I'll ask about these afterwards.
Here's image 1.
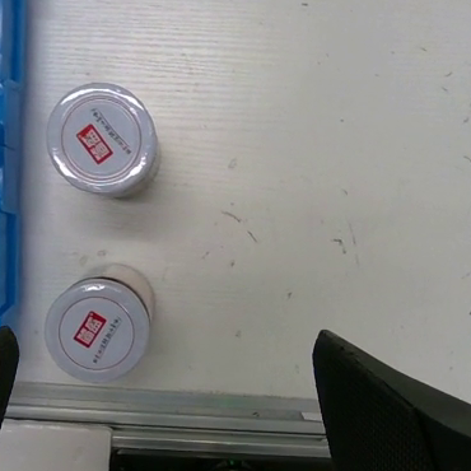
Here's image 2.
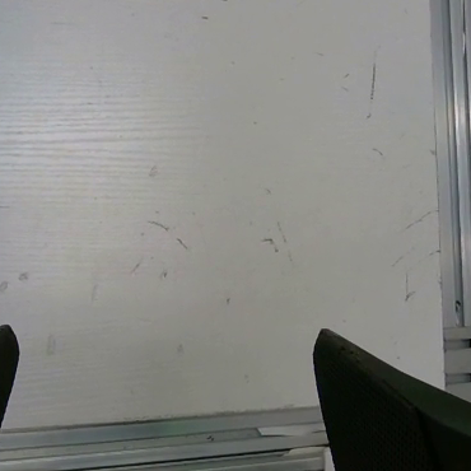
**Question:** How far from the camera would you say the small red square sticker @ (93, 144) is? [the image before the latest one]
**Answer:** ~27.7 cm.

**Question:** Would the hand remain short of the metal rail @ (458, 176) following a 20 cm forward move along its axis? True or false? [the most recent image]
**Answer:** True.

